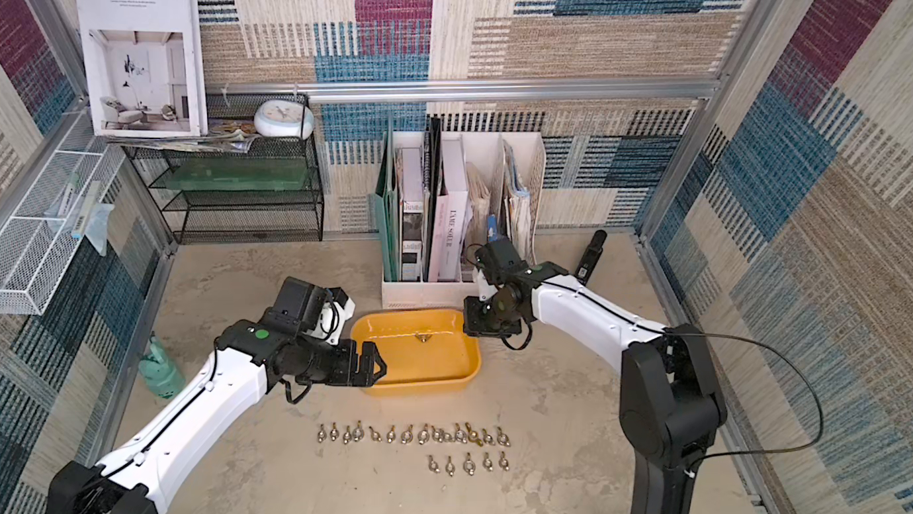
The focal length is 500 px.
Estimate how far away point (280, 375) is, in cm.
60.0
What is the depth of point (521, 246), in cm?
103.8
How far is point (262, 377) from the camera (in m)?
0.558
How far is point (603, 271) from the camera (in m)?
1.157
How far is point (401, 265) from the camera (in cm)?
106.7
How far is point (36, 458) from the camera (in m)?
0.807
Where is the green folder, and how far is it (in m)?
(387, 197), 0.864 m
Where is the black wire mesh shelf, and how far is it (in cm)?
(270, 189), 94.7 cm
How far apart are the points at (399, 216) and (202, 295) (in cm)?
50.3
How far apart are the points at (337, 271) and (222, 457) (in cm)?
46.9
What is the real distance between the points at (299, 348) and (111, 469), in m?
0.242
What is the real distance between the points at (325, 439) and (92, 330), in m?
0.499
